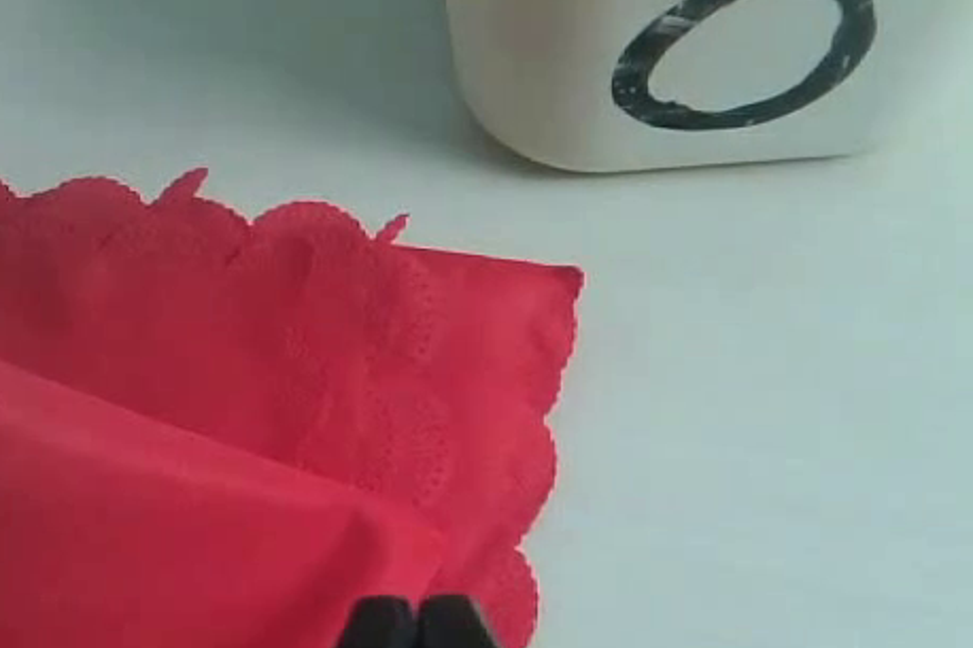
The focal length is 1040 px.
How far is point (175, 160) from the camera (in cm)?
36.2
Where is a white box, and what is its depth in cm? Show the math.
Position in the image: (627, 43)
Edge pixels: (453, 43), (942, 43)
Span in the image = 942 - 453 = 489 px
Actual span ≈ 13.1 cm
Distance = focal length · actual span / span in the image = 1040 · 13.1 / 489 = 27.9 cm
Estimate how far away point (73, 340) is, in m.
0.307
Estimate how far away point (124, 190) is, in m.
0.330
